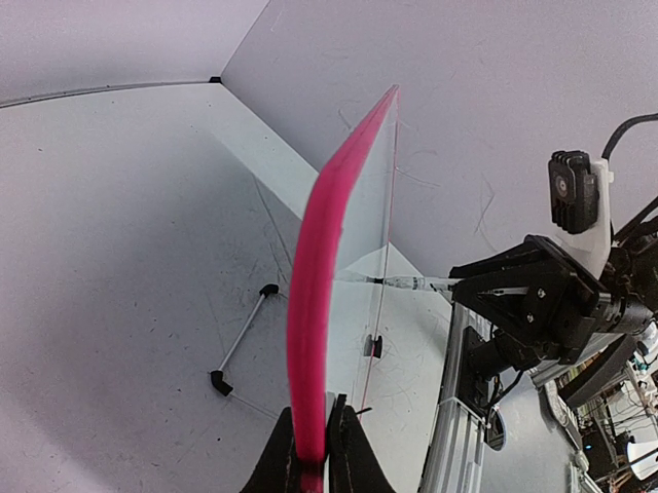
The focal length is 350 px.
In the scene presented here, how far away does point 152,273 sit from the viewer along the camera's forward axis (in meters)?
0.326

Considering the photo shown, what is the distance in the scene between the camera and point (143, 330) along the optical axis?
282 millimetres

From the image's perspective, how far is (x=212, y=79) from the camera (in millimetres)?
738

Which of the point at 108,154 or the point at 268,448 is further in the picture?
the point at 108,154

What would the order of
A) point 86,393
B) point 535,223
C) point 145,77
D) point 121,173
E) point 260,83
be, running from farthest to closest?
1. point 260,83
2. point 535,223
3. point 145,77
4. point 121,173
5. point 86,393

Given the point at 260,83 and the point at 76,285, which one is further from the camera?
the point at 260,83

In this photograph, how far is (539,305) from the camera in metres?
0.214

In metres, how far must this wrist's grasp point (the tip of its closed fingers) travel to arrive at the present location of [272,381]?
0.262

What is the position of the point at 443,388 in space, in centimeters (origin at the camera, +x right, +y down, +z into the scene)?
(19.4, 23.4, 49.5)

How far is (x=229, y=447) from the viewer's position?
0.852 ft

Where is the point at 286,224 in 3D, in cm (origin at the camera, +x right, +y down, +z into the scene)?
(-5.1, -2.3, 52.5)

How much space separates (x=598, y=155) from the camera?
19.84 inches

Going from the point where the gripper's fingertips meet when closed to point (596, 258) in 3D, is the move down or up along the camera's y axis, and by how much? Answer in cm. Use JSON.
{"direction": "up", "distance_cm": 3.8}

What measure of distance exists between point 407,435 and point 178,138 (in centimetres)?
53.6

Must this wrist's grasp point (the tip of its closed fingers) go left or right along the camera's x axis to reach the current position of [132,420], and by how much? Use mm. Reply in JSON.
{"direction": "left", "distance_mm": 149}

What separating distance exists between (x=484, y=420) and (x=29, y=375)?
0.602 meters

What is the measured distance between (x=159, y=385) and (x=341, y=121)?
0.593 metres

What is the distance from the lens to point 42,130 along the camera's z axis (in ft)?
1.081

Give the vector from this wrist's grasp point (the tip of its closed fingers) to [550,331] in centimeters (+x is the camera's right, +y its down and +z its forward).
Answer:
(16.9, 1.5, 12.0)

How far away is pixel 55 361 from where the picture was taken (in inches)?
8.26

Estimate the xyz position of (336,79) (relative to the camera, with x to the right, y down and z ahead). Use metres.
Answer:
(0.033, -0.326, 0.662)

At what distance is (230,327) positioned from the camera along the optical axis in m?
0.347

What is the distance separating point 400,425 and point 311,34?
0.721m

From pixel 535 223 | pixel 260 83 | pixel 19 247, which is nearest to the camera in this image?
pixel 19 247

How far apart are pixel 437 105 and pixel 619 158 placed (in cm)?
38.3

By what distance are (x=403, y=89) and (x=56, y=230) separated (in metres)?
0.609

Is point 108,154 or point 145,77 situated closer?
point 108,154
